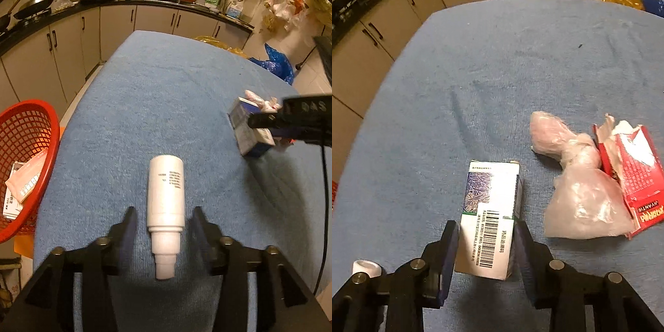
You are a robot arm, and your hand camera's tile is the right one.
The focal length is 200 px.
Please tell me the depth of the small box @ (x=491, y=219) as seen from the camera. I need it in m. 0.121 meters
Find the distance between the surface at (x=556, y=265) and the small box @ (x=491, y=219). I need it in m. 0.054 meters
From this vantage point, how far off is the plastic bag @ (x=581, y=197)? I need it in m. 0.104 meters
